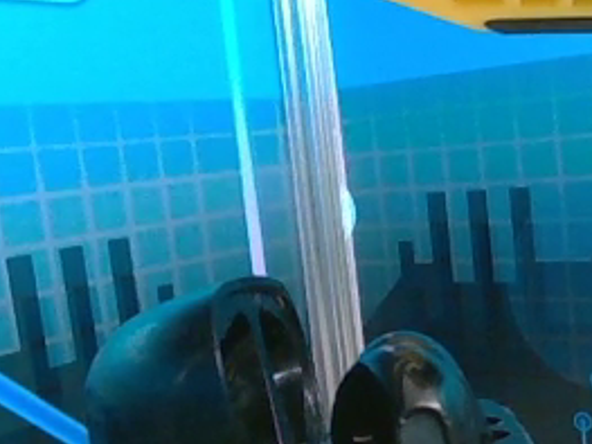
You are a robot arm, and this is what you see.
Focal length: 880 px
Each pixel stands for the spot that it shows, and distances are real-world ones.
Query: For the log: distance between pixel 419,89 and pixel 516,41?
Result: 10.6 cm.
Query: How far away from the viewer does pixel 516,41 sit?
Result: 73.3 cm.
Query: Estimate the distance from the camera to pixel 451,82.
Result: 78.0 cm.
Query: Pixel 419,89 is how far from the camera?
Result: 80.2 cm.
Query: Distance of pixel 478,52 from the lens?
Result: 75.9 cm.
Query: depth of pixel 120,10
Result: 73.4 cm.
